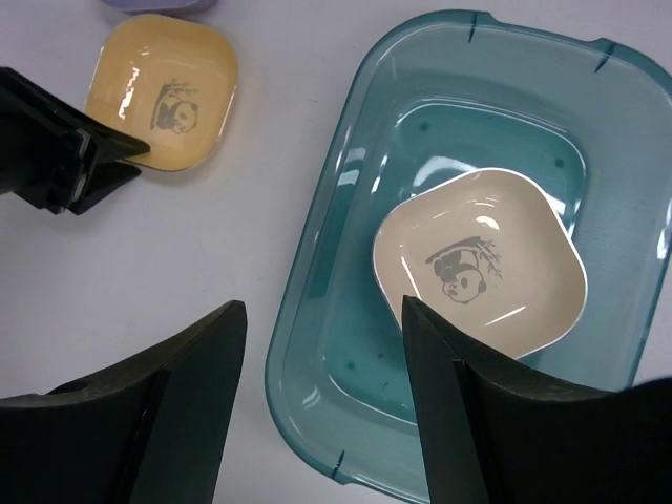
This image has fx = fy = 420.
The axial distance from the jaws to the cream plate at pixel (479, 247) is 14 centimetres.
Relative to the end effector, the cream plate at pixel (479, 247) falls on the right.
